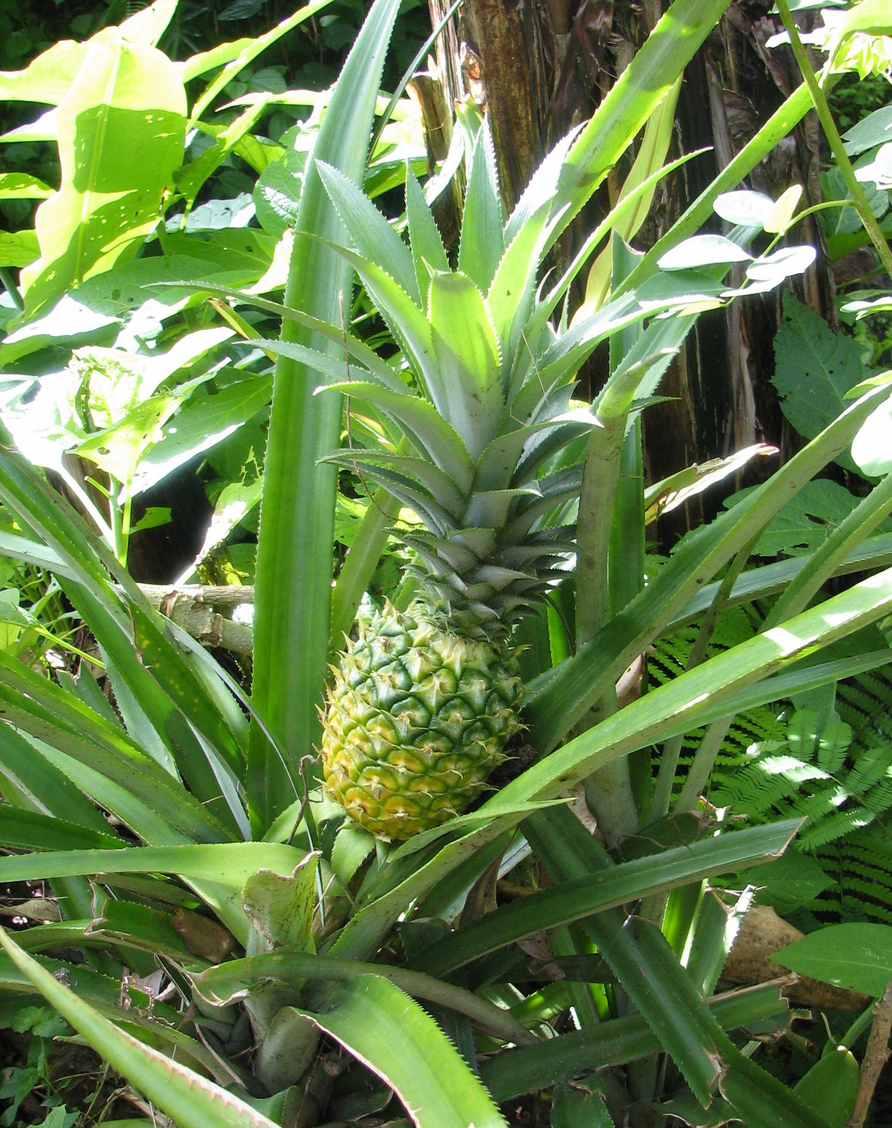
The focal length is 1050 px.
1. Does a 0.3 m opening suffice to grasp the unripe green pineapple at (455,486) across its width? (Y/N)
Y
2. I'm curious how long the unripe green pineapple at (455,486) is. Answer in a sentence.
From one end to the other, the unripe green pineapple at (455,486) is roughly 0.394 m.
3. Judging from the image, how far is the long sword-shaped leaf at (606,894) from the unripe green pineapple at (455,486)? Reply in plain English.
Straight-line distance, the long sword-shaped leaf at (606,894) to the unripe green pineapple at (455,486): 0.240 m.
